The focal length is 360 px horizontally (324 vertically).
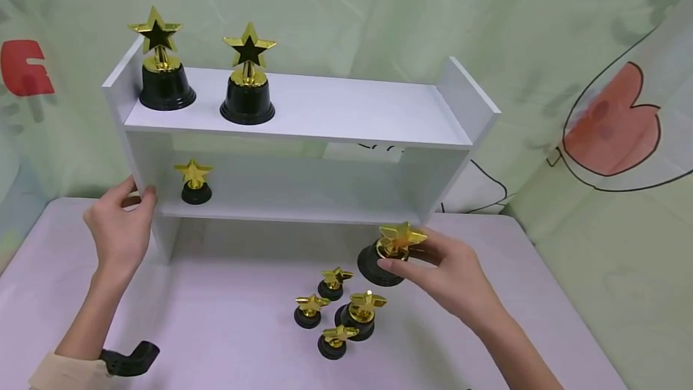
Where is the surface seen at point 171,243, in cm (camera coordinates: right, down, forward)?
(-32.6, 10.2, 63.3)

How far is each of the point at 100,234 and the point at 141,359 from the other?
0.17 meters

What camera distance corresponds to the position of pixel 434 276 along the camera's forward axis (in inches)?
15.98

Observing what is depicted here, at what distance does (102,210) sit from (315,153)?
1.227ft

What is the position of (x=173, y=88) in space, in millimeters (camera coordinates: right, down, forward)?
(-201, -138, 383)

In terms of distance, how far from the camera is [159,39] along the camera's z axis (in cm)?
33.6

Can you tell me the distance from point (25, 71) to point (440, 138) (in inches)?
24.17

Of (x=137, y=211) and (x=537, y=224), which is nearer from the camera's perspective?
(x=137, y=211)

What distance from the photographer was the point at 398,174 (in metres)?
0.62

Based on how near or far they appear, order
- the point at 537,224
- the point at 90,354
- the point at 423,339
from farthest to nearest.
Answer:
the point at 537,224 → the point at 423,339 → the point at 90,354

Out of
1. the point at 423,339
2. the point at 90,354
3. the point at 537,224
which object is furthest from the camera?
the point at 537,224

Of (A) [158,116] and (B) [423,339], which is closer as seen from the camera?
(A) [158,116]

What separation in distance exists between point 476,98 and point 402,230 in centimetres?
19.2

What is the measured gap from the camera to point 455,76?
1.606ft

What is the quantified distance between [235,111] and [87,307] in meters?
0.29

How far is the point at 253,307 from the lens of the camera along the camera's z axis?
590 mm

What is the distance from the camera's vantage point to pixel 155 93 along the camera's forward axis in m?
0.38

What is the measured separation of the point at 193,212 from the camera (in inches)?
20.00

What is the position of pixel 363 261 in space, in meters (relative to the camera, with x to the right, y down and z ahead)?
(0.021, 0.096, 0.482)

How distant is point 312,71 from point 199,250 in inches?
16.14

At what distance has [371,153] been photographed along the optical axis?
2.199 ft

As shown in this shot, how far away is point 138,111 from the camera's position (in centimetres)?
36.9

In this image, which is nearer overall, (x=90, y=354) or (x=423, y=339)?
(x=90, y=354)
